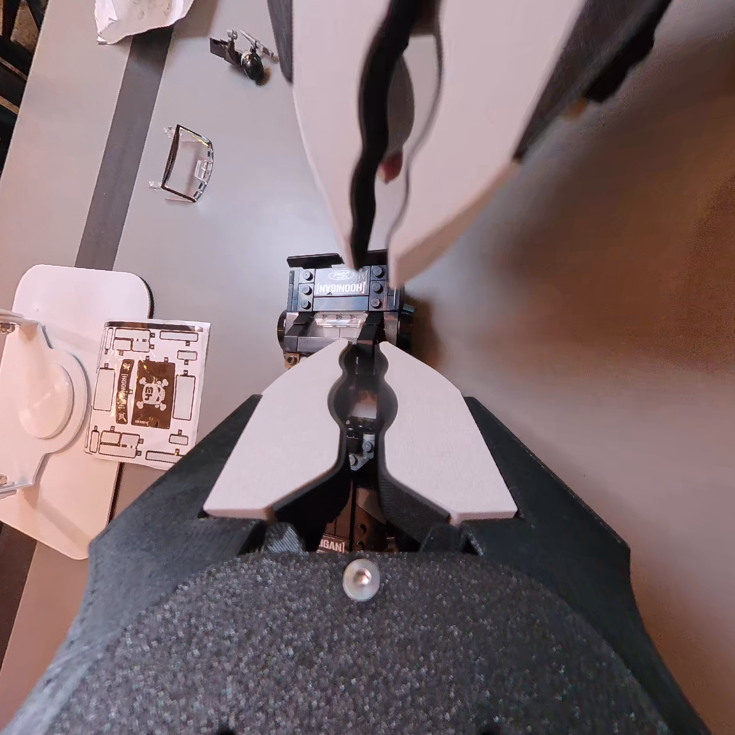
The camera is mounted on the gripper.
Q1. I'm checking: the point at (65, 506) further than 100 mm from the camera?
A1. Yep.

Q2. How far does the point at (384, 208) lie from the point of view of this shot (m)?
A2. The point at (384, 208) has a depth from the camera of 0.190 m.

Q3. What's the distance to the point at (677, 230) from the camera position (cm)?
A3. Measured from the camera, the point at (677, 230) is 14.5 cm away.

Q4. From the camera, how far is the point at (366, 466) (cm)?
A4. The z-distance from the camera to the point at (366, 466) is 14.8 cm.

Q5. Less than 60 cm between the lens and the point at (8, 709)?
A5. Yep.

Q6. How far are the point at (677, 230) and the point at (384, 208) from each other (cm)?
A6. The point at (384, 208) lies at a distance from the point at (677, 230) of about 14.6 cm.

